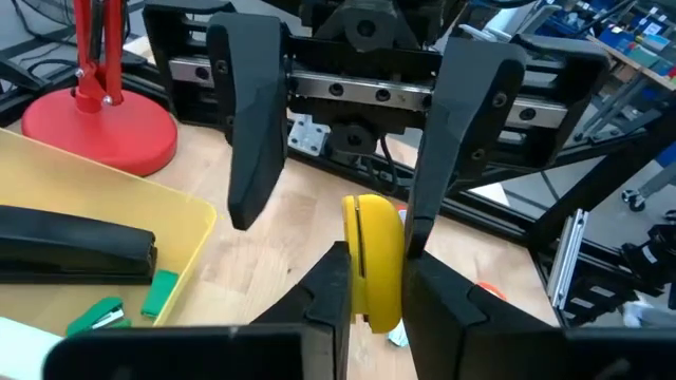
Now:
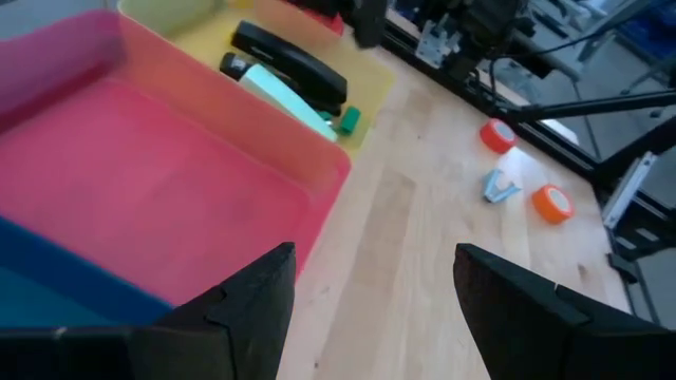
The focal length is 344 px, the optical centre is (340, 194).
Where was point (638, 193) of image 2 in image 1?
[582, 249]
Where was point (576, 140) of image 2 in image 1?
[505, 200]
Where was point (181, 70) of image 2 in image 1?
out of view
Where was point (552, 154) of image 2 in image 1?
[478, 225]
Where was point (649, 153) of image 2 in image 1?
[580, 211]
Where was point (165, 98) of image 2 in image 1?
out of view
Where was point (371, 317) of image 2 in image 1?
out of view
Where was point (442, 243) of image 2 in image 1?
out of view
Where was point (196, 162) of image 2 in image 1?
out of view
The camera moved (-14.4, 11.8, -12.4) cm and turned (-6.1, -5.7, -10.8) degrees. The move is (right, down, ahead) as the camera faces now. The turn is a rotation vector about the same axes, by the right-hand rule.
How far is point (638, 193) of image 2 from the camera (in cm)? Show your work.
Same point in image 1: (582, 249)
Lens distortion: small
Without the rotation = (582, 249) rotated by (6.1, 5.7, 10.8) degrees = (619, 265)
Shift in y = 265 - 193 = 72 px
Pixels from centre = 265 - 194 = 71 px
Depth = (focal length * move down - pixels from centre * move ahead) / shift = (344 * 11.8 - 71 * (-12.4)) / 72 = (4059.2 - (-880.4)) / 72 = 4939.6 / 72 = 68.6 cm
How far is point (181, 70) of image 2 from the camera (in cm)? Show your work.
Same point in image 1: out of view, so can't triangulate
Depth: about 30.9 cm
